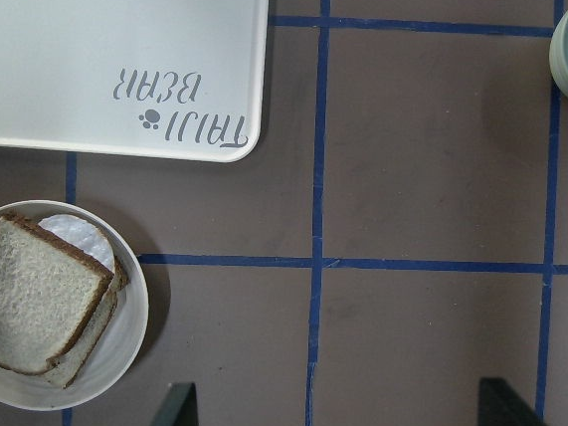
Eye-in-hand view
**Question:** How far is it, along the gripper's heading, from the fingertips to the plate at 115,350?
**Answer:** 287 mm

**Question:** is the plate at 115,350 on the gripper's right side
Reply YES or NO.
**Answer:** NO

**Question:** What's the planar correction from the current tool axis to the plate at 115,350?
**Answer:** left by 195 mm, down by 100 mm

